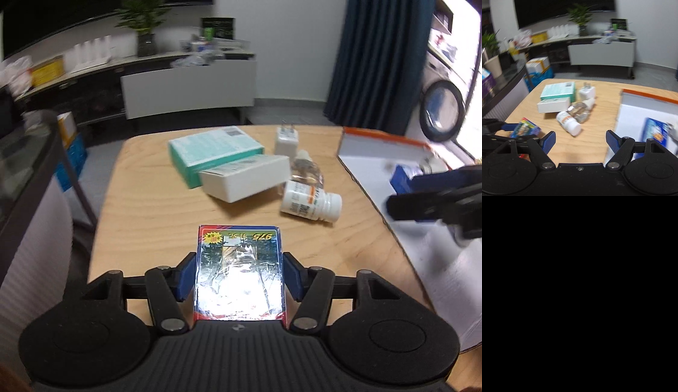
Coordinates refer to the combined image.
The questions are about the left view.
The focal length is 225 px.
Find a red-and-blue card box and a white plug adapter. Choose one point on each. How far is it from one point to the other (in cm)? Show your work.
Red-and-blue card box: at (239, 271), depth: about 12.8 cm
White plug adapter: at (286, 143), depth: about 27.0 cm
Gap in the image plane: about 13.1 cm
Depth gap = 27.0 - 12.8 = 14.2 cm
Total distance = sqrt(gap in the image plane^2 + depth gap^2) = sqrt(13.1^2 + 14.2^2) = 19.3 cm
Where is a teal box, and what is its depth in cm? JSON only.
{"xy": [210, 154], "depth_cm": 24.8}
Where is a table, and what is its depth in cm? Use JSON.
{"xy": [156, 211], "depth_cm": 22.0}
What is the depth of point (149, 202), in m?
0.229
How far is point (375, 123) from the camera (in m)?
1.129
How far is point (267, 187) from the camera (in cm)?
21.7
